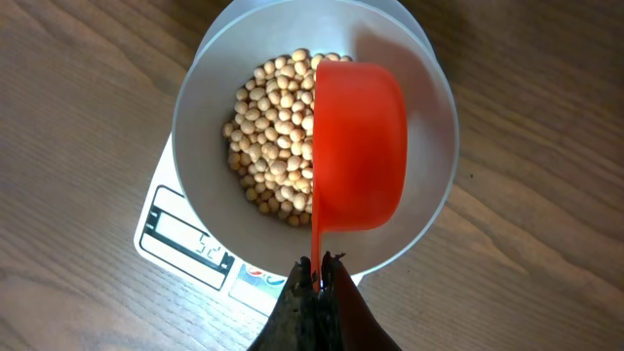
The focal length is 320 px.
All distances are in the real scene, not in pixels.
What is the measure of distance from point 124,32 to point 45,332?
25.5cm

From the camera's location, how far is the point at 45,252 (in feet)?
0.827

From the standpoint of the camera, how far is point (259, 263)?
0.143 meters

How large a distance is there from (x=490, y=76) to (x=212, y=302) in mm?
251

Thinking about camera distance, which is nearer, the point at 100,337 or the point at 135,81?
the point at 135,81

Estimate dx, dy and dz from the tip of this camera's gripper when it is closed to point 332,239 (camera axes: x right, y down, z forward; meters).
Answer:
(0.013, -0.001, 0.069)

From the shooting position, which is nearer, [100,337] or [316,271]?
[316,271]

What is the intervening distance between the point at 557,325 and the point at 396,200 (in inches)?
8.04

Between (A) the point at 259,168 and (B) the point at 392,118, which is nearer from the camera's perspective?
(B) the point at 392,118

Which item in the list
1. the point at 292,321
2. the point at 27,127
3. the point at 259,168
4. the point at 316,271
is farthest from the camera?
the point at 27,127

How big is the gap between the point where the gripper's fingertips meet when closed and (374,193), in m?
0.035

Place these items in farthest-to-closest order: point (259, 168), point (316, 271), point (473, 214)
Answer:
point (473, 214) > point (259, 168) > point (316, 271)

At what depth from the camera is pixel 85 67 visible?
0.225 m

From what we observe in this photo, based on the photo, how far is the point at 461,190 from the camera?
208mm

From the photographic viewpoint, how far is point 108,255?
24.6 cm

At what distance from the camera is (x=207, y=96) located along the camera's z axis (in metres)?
0.147

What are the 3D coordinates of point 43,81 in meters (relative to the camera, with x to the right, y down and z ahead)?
(-0.195, -0.068, 0.230)

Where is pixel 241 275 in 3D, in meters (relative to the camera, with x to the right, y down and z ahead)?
(-0.046, 0.070, 0.217)

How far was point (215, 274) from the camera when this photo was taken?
22.0cm

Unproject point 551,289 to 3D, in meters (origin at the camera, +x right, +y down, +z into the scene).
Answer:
(0.164, 0.078, 0.211)

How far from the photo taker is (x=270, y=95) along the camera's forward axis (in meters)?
0.159

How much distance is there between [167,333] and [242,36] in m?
0.235

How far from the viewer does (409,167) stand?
0.529 ft

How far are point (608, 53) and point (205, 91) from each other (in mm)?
232

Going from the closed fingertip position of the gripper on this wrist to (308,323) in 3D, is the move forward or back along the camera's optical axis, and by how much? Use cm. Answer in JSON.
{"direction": "back", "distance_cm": 2.9}

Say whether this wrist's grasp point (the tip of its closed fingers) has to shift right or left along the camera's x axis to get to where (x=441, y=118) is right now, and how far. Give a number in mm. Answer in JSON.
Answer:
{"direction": "right", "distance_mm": 55}

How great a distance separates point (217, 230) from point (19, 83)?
215 mm
